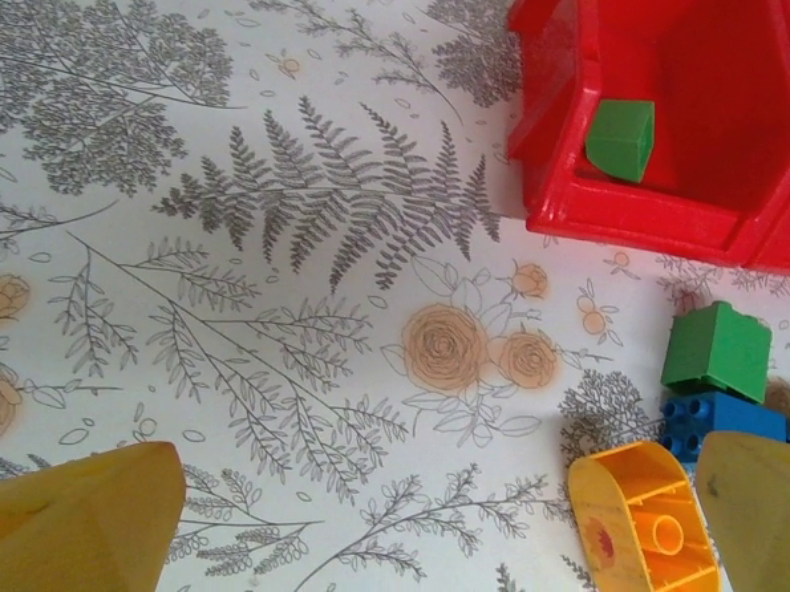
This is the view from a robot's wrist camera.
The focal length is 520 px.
Q1. Would the blue brick near (692, 416) be right of centre in a horizontally flipped copy of this image?
A: no
B: yes
A1. A

Q2. If I nudge the small green plastic brick near (620, 140) horizontally to increase its separation from the gripper, does it move right or left?
A: right
B: left
A2. A

